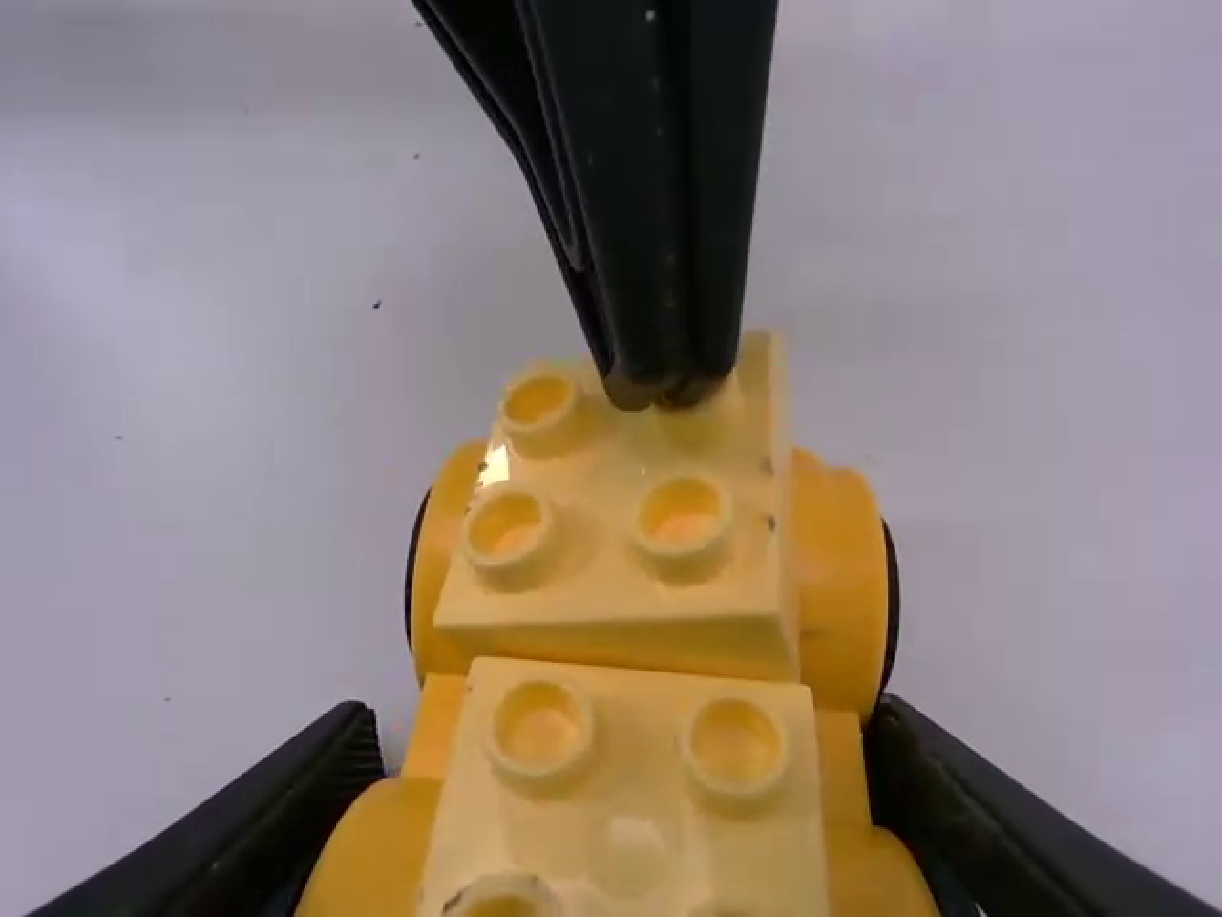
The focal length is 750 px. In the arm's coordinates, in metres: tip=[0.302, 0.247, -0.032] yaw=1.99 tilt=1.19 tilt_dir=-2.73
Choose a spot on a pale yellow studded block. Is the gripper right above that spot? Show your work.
Pale yellow studded block: pixel (621, 543)
Where the gripper would land: (618, 742)
Error right in the picture ≈ 0.001 m
Error up in the picture ≈ 0.006 m
Picture right, in the arm's axes = (cos(yaw), sin(yaw)) = (cos(1.99), sin(1.99)) = (-0.407, 0.913)
Picture up, in the arm's axes = (-sin(yaw), cos(yaw)) = (-0.913, -0.407)
Move = error right × picture right + error up × picture up = 0.001 × (-0.407, 0.913) + 0.006 × (-0.913, -0.407) = (-0.006, -0.002) m
Goal = tip + move = (0.302, 0.247) + (-0.006, -0.002) = (0.296, 0.245) m
Length of the move = √((-0.006)² + (-0.002)²) = 0.006 m
Lined up (within 0.02 m)? 0.006 < 0.02, so yes
